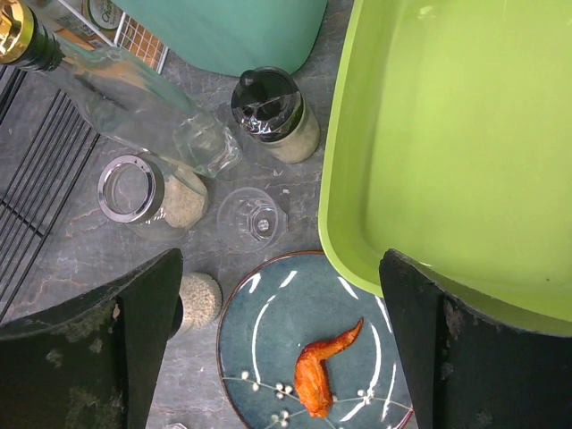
- Dragging the jar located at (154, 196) to the left in the image: toward the centre or away from the centre?
- Away from the centre
- Turn this picture through a full turn: is the jar then on the right or left of it?
- Left
